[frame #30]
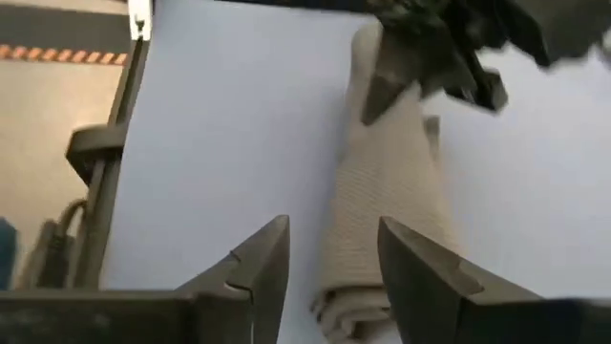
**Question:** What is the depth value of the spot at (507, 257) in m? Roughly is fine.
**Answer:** Roughly 0.24 metres.

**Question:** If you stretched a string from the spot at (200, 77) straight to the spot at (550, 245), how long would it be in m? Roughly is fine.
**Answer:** Roughly 0.35 metres.

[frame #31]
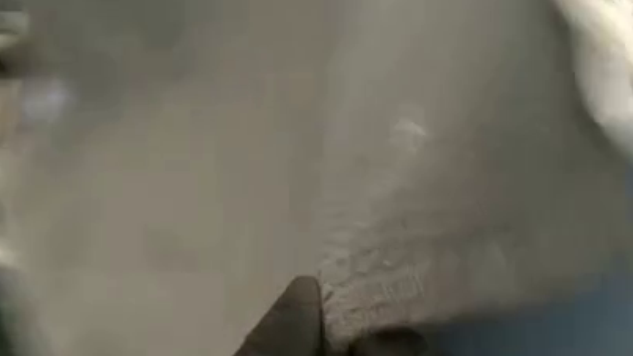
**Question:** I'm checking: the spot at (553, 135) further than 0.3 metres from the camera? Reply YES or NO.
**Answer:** NO.

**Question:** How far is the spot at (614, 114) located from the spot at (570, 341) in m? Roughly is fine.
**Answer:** Roughly 0.07 metres.

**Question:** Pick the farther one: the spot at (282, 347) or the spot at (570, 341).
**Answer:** The spot at (570, 341).

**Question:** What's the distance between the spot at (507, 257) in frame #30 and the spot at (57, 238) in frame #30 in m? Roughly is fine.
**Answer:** Roughly 0.31 metres.

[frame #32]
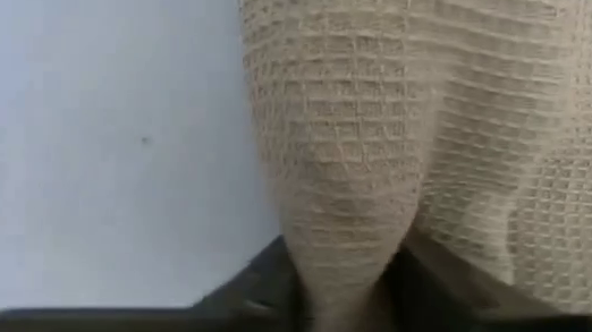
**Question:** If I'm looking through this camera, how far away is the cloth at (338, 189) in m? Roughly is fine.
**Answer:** Roughly 0.08 metres.

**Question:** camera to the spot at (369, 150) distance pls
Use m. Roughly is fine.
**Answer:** Roughly 0.08 metres.

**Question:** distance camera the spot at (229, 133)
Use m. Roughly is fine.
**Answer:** Roughly 0.10 metres.

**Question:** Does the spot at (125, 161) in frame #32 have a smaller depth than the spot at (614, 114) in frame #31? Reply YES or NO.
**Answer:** YES.

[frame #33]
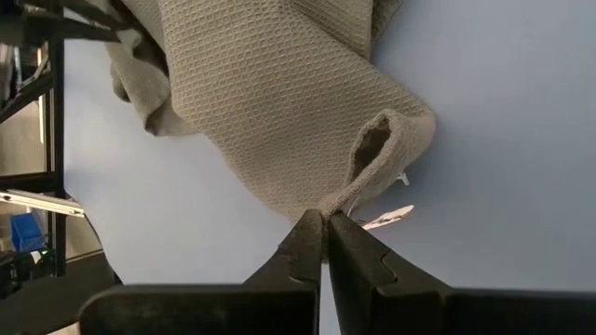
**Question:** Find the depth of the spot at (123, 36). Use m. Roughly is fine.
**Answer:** Roughly 0.26 metres.

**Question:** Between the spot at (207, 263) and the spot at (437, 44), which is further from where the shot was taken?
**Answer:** The spot at (207, 263).

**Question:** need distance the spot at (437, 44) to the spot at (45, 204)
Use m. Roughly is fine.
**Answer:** Roughly 0.73 metres.

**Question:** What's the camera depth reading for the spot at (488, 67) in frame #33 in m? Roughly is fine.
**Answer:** Roughly 0.14 metres.

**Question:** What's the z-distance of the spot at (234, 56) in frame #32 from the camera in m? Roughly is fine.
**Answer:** Roughly 0.10 metres.

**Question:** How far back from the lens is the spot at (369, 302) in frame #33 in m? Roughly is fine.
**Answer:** Roughly 0.06 metres.

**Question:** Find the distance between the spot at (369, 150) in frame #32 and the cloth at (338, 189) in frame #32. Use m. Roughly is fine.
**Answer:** Roughly 0.01 metres.

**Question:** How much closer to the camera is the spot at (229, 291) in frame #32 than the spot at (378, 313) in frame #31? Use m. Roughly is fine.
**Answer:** 0.02 metres.

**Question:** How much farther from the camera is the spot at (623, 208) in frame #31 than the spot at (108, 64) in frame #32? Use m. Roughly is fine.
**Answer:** 0.04 metres.

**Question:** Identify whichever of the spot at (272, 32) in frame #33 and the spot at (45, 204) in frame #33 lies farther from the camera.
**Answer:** The spot at (45, 204) in frame #33.

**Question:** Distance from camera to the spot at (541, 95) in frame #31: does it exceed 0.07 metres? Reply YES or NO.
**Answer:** YES.

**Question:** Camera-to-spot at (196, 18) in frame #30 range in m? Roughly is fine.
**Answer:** Roughly 0.38 metres.

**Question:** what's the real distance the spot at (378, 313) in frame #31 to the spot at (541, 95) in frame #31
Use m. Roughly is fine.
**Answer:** Roughly 0.07 metres.

